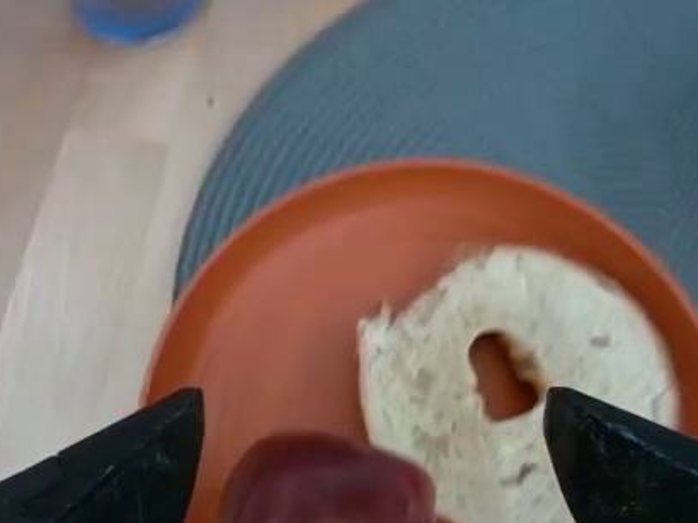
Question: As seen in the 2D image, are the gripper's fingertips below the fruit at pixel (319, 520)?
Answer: No

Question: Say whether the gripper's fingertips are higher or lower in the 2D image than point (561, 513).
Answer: Higher

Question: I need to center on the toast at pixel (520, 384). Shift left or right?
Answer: Right

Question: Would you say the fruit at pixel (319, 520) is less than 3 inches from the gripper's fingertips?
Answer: Yes

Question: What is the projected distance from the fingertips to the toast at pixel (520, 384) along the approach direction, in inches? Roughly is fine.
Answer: 3 inches

